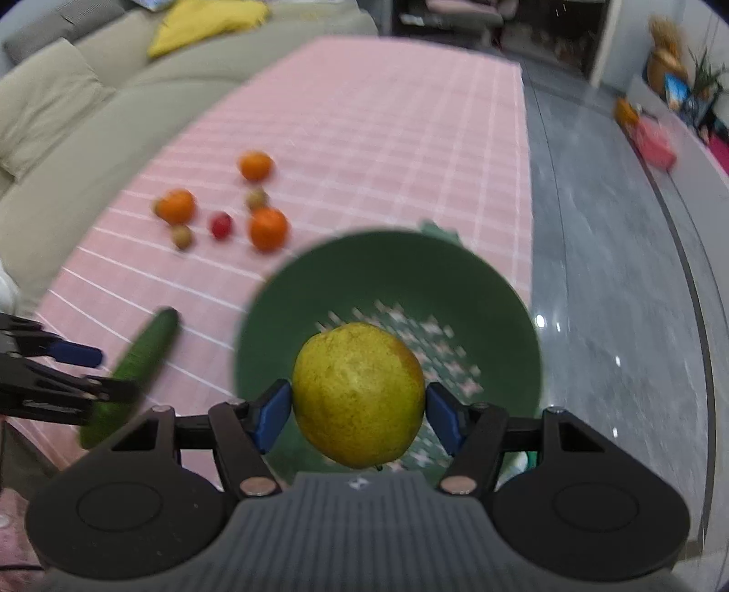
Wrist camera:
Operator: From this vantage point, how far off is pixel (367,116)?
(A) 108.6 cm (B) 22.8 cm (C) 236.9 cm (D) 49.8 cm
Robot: D
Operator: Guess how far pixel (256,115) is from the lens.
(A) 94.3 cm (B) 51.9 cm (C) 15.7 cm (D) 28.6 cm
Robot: B
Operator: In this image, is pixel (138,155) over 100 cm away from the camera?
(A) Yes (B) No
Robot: B
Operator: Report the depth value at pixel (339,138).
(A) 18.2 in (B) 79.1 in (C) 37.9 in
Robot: A
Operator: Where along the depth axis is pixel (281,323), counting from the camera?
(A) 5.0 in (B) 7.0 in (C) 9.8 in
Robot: C
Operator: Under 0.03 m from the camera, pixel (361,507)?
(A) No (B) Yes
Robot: A
